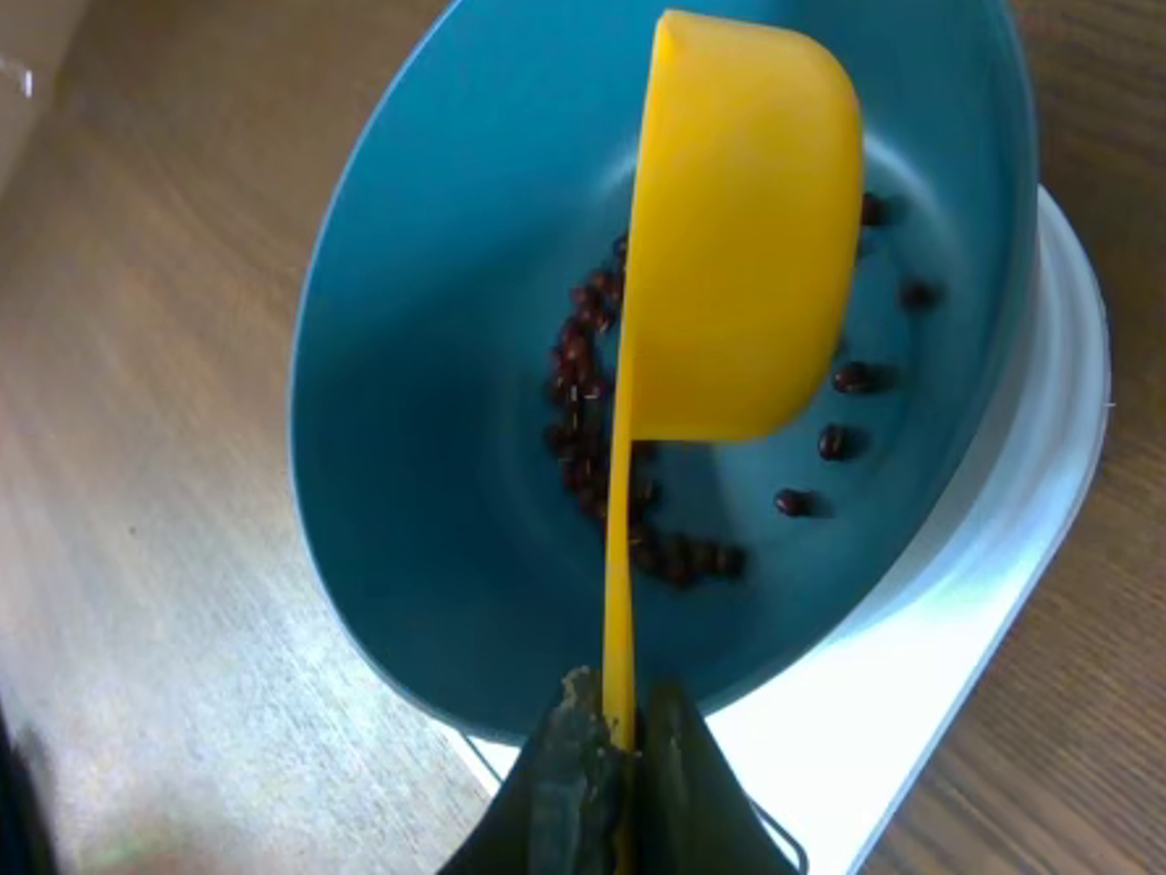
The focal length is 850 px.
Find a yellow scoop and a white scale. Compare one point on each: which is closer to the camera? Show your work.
Yellow scoop: at (750, 158), depth ≈ 11.7 cm
White scale: at (879, 687), depth ≈ 18.4 cm
Comparison: 11.7 < 18.4
Closer to the camera: yellow scoop
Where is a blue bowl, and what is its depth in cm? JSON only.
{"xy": [480, 197], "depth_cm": 22.9}
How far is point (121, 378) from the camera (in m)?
0.517
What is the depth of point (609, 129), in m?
0.225
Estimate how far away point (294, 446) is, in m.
0.197
